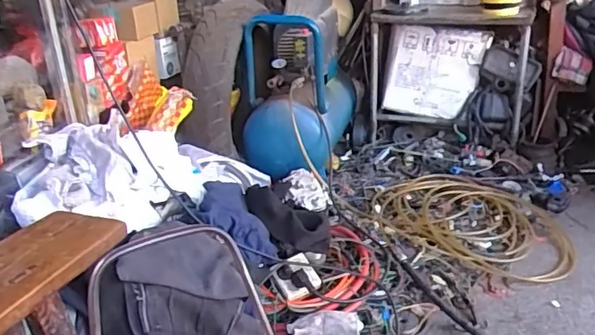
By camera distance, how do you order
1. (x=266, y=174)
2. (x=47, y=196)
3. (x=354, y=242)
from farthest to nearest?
(x=266, y=174)
(x=354, y=242)
(x=47, y=196)

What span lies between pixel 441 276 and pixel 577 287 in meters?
0.31

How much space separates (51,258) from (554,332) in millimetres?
976

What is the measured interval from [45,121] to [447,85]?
48.64 inches

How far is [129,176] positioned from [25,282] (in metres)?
0.42

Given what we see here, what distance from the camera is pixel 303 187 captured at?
1.47m

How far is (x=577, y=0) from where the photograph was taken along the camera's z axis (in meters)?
1.76

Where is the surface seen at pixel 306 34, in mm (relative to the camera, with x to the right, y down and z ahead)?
(25, -388, 1550)

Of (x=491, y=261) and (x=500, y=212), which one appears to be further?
(x=500, y=212)

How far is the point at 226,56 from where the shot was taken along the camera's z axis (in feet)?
4.77

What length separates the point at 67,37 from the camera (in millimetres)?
1151

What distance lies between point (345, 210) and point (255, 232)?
403mm

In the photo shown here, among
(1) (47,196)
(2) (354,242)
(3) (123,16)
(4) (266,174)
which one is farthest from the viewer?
(4) (266,174)

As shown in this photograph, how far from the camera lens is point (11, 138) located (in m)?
1.06

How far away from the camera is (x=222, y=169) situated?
128.8 centimetres

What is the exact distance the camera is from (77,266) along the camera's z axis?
0.70 meters

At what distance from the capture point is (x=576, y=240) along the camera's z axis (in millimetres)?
1417

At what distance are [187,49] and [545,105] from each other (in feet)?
3.68

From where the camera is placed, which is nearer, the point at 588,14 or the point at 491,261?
the point at 491,261

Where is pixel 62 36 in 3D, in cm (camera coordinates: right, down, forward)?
(-50.4, -28.1, 113.6)

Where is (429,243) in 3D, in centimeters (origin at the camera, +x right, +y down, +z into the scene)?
(33.2, 19.1, 133.8)

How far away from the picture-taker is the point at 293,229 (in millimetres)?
1225
